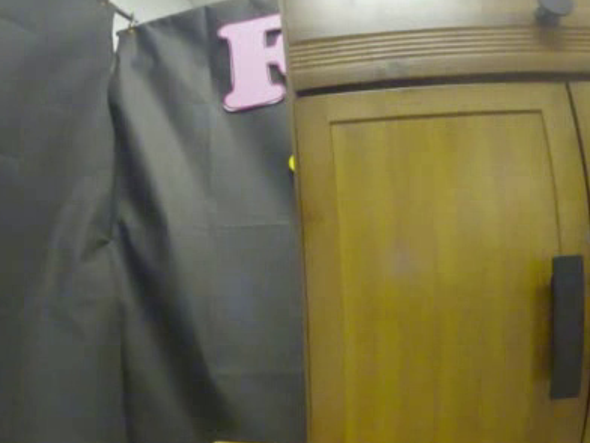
### I want to know how far pixel (x=357, y=130) is from the camera.
A) 277.6 centimeters
B) 43.4 centimeters
C) 149.6 centimeters
D) 80.6 centimeters
B)

### I'd like the distance from the camera to pixel (x=473, y=71).
A) 41.8 centimeters
B) 87.5 centimeters
A)

### what depth is pixel (x=491, y=149) at
A) 59.7 centimeters
B) 85.7 centimeters
C) 123.1 centimeters
D) 41.5 centimeters
D)

### camera to pixel (x=443, y=183) distance pls
A) 70.0 centimeters
B) 42.0 centimeters
B)

### Let me know the depth of pixel (x=377, y=92).
A) 66.2 centimeters
B) 43.4 centimeters
C) 28.4 centimeters
B)

### I want to know how far pixel (x=483, y=187) is from the camera.
A) 41.4 centimeters
B) 58.7 centimeters
A)

### What's the distance to pixel (x=521, y=119) from the camera position?
A) 21.5 centimeters
B) 41.1 centimeters
B)

### Could you tell me how far apart pixel (x=473, y=71) and pixel (x=357, y=130) really are?
A) 13.3 centimeters
B) 28.4 centimeters
C) 6.2 centimeters
A)

